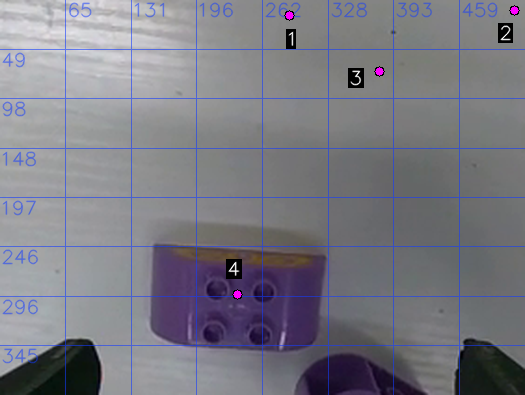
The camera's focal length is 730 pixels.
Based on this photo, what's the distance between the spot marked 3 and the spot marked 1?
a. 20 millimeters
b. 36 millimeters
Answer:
b
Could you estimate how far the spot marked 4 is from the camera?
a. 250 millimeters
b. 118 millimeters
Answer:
a
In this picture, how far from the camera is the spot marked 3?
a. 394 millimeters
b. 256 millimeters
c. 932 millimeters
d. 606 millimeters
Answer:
b
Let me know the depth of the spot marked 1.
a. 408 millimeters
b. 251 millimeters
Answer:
b
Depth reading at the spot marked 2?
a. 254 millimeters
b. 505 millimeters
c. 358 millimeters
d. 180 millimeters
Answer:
a
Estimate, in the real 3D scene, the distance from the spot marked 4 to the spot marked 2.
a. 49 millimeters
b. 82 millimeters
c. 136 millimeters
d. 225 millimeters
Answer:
c
